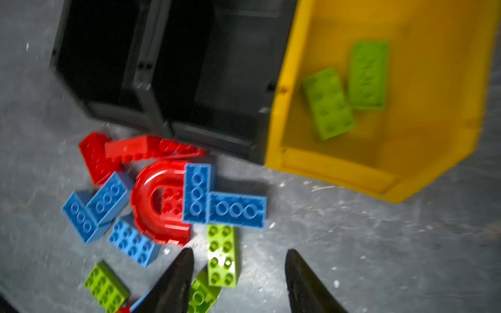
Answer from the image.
Question: Which is nearer to bumping into the bottom border of the picture: the lime green brick seen at [105, 286] or the blue brick seen at [235, 210]?
A. the lime green brick
B. the blue brick
Answer: A

Question: Would 'it's to the right of the lime green brick seen at [105, 286]' be a correct hint for locating the blue brick seen at [235, 210] in this photo?
A. yes
B. no
Answer: A

Question: Viewed in portrait after an anticlockwise quarter-turn, does the yellow bin seen at [407, 141] lie toward the top or bottom?
A. top
B. bottom
Answer: A

Question: If the arm must approach the blue brick seen at [235, 210] from the side without crossing over the lime green brick seen at [105, 286] in the image, should it come from the right or left?
A. left
B. right
Answer: B

